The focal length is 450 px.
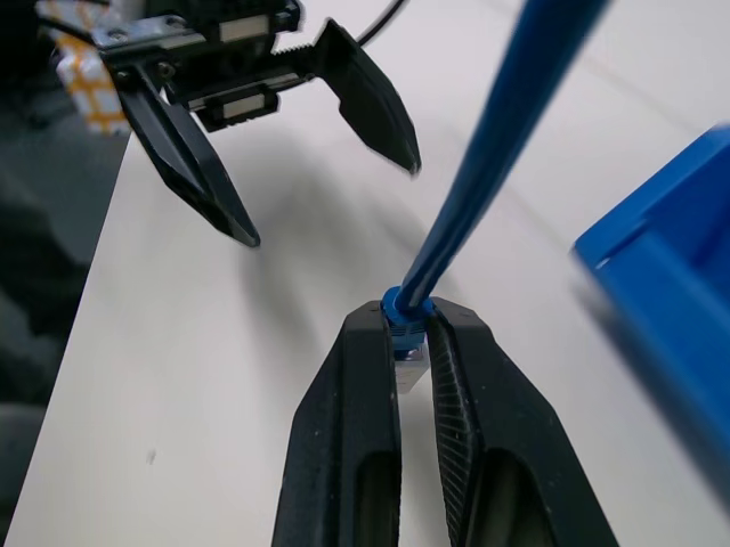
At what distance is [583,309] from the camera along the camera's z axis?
0.699 feet

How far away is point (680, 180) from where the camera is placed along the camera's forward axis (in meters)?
0.17

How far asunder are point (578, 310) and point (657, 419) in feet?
0.19

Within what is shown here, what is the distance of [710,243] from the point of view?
7.49 inches

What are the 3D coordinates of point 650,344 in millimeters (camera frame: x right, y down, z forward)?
(109, 26, 166)

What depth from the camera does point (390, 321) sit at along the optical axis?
93mm

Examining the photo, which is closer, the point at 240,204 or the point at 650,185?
the point at 240,204

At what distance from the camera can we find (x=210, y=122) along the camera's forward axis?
0.20m

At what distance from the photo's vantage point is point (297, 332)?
21.4 centimetres

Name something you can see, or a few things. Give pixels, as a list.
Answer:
- cable (502, 147)

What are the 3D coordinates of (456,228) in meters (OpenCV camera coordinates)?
(0.014, -0.007, 0.064)

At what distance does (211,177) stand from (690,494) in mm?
196

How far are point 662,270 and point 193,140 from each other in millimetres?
176

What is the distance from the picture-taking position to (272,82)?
0.640 feet

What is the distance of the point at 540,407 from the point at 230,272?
20.4 centimetres

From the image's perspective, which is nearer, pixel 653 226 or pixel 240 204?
pixel 240 204

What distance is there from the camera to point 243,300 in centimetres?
23.0

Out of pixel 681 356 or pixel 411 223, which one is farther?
pixel 411 223
